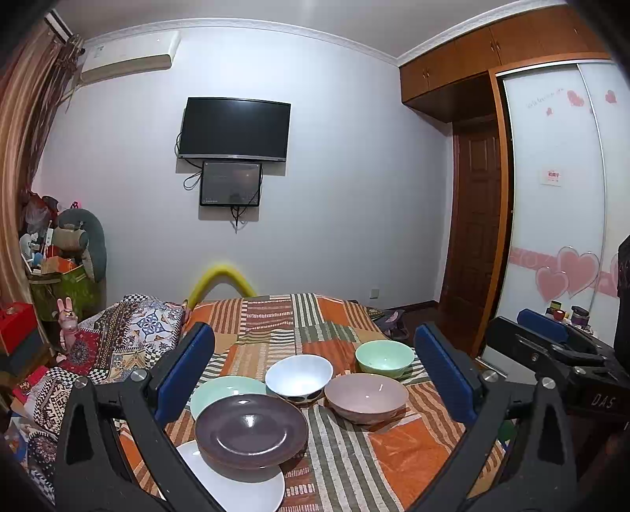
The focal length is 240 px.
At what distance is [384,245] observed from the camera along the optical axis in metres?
2.064

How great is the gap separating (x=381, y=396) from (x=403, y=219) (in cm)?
190.8

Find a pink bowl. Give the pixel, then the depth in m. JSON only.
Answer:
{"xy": [366, 396], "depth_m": 0.433}

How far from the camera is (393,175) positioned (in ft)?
6.482

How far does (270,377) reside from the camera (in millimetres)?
480

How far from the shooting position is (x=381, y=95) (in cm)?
179.0

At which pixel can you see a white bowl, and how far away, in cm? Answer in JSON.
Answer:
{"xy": [299, 376], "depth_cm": 51.6}

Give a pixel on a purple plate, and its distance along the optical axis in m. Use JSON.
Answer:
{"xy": [251, 430], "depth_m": 0.334}

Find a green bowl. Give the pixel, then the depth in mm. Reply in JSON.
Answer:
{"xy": [385, 357], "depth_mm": 578}

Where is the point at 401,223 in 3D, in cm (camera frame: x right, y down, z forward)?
(77.4, -28.0, 209.7)

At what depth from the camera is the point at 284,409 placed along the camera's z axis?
38.6 centimetres

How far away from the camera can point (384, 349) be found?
0.590 metres

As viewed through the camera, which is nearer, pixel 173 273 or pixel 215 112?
pixel 215 112

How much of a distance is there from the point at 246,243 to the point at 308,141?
870mm

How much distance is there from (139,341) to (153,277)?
979mm

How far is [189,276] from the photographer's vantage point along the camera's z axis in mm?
1513

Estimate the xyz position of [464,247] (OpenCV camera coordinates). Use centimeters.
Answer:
(144.5, -7.0, 204.1)

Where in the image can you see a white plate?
(244,486)

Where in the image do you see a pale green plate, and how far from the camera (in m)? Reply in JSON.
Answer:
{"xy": [225, 390], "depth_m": 0.452}

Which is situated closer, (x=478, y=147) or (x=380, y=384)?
(x=380, y=384)

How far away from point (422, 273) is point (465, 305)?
1.852 feet

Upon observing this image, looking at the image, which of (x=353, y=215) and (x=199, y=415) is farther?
(x=353, y=215)

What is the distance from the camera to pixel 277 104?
1444 millimetres
